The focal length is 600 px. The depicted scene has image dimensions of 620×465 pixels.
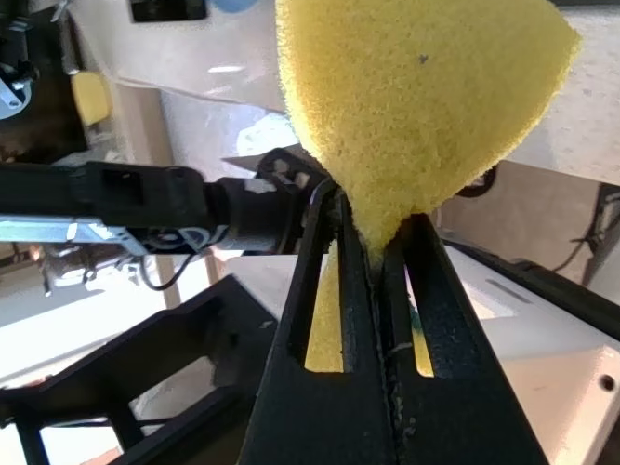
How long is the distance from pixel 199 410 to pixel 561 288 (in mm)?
370

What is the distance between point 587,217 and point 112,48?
39.00 inches

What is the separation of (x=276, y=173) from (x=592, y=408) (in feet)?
1.469

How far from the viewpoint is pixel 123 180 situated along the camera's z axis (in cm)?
59.3

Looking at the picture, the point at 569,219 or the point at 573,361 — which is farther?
the point at 569,219

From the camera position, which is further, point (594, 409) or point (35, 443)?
point (594, 409)

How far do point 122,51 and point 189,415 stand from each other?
3.269 ft

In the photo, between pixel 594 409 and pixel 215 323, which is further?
pixel 594 409

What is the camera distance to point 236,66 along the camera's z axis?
2.444 feet

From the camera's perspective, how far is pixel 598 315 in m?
0.463

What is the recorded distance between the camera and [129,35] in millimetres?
1076

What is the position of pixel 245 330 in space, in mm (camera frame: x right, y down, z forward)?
(-35, 53, 329)

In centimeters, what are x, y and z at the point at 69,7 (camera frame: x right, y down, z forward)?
(-51.2, -47.7, 125.0)

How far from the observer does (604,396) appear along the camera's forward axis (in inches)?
16.48

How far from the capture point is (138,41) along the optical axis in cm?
104.8

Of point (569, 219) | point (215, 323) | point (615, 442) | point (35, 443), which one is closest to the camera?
point (35, 443)

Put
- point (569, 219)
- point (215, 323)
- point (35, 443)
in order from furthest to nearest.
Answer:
point (569, 219) → point (215, 323) → point (35, 443)

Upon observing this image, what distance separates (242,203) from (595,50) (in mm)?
420

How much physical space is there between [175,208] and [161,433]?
36.4 cm

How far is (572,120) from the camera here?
37.1cm

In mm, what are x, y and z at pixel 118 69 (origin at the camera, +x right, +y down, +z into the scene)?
(-386, -329, 1192)

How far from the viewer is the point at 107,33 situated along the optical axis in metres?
1.181

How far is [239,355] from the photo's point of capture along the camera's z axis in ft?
1.069
